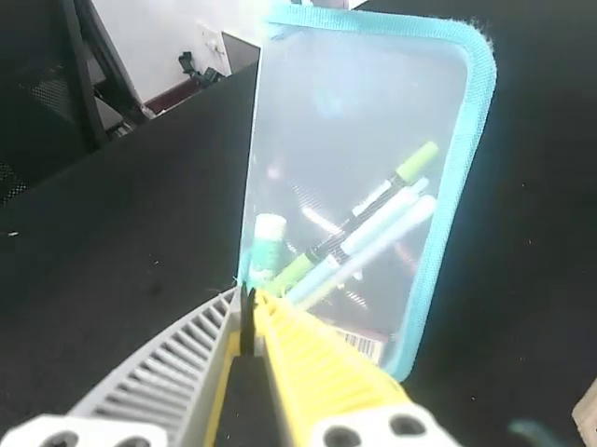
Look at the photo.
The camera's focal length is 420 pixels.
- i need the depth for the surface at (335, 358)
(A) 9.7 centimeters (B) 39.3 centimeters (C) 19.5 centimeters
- (A) 9.7 centimeters
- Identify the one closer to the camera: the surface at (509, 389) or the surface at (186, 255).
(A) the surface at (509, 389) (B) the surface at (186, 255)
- (A) the surface at (509, 389)
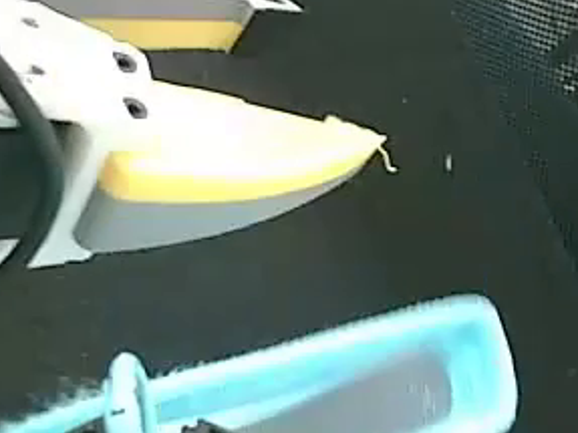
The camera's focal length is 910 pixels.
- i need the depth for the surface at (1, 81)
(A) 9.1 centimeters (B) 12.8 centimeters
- (B) 12.8 centimeters
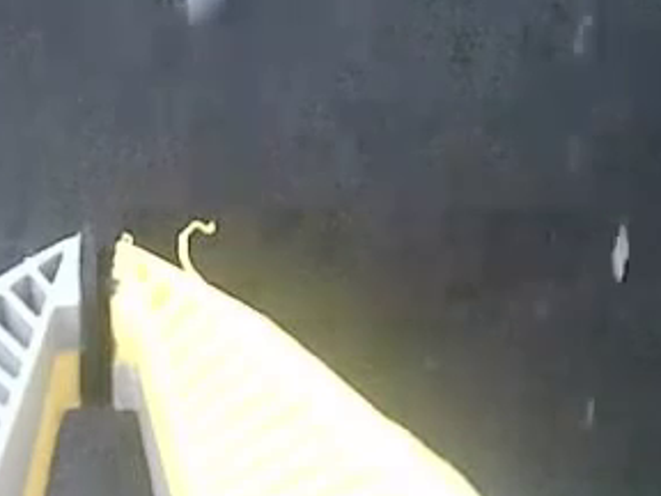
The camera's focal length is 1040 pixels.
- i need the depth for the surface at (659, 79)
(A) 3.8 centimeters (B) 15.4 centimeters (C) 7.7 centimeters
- (B) 15.4 centimeters
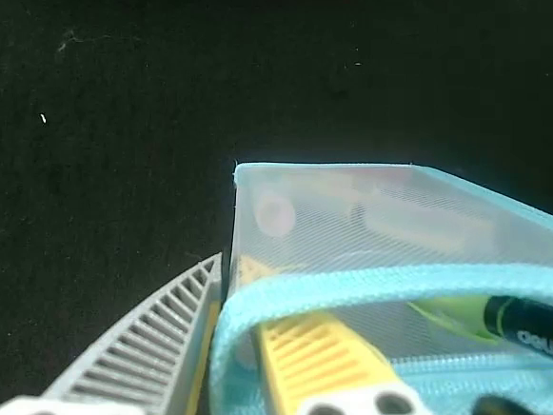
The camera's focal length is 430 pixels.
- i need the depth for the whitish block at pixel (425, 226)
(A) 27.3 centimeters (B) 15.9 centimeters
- (A) 27.3 centimeters
